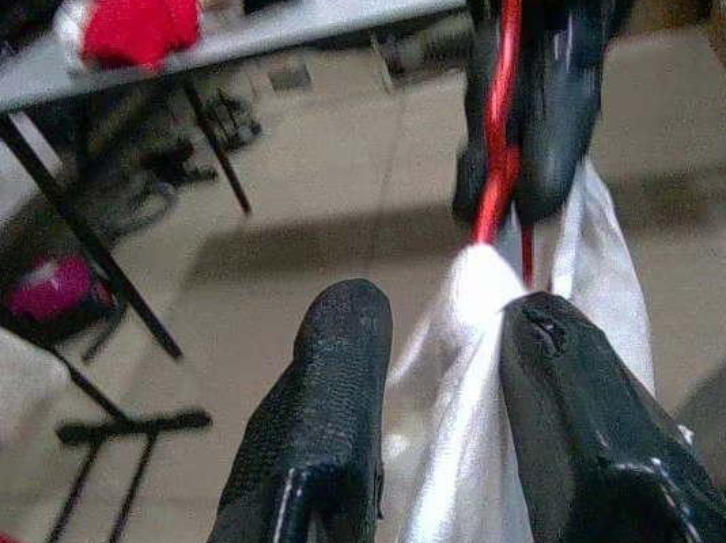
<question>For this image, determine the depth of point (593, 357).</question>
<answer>It's 2.7 in away.</answer>
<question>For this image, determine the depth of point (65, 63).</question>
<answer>It's 34.0 in away.</answer>
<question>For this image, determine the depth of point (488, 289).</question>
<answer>It's 4.1 in away.</answer>
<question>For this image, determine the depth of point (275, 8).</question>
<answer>It's 33.6 in away.</answer>
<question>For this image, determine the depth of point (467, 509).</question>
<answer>It's 3.1 in away.</answer>
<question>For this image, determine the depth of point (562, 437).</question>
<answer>It's 2.5 in away.</answer>
